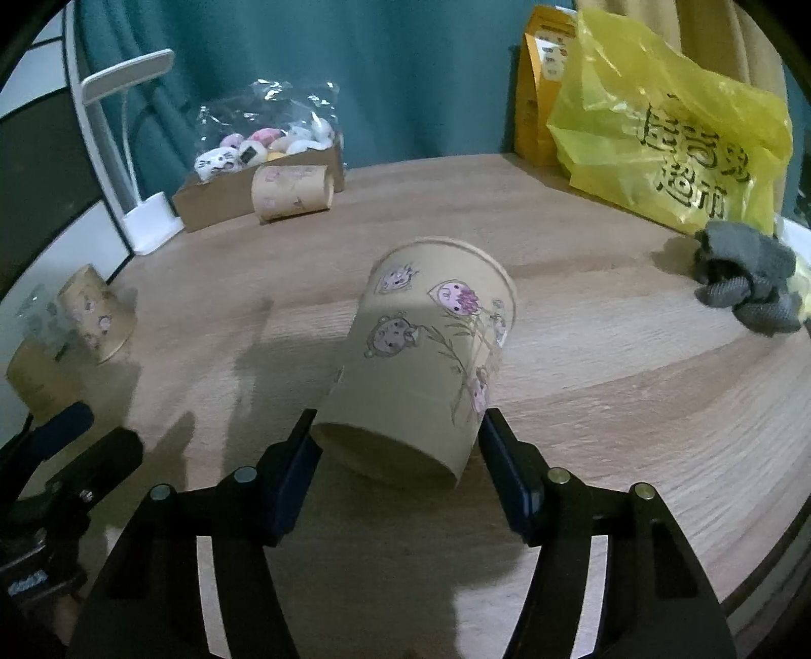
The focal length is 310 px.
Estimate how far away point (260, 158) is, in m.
0.334
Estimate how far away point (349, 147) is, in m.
0.438
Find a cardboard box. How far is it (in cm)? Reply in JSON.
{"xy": [201, 204], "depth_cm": 34.9}
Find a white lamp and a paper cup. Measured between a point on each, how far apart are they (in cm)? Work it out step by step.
White lamp: at (150, 223), depth ≈ 36.9 cm
Paper cup: at (401, 415), depth ≈ 8.0 cm
Difference in the image plane ≈ 46.1 cm
Depth difference = 36.9 − 8.0 = 28.9 cm
Distance = √(difference in the image plane² + depth difference²) = √(46.1² + 28.9²) = 54.4 cm
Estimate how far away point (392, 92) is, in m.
0.378
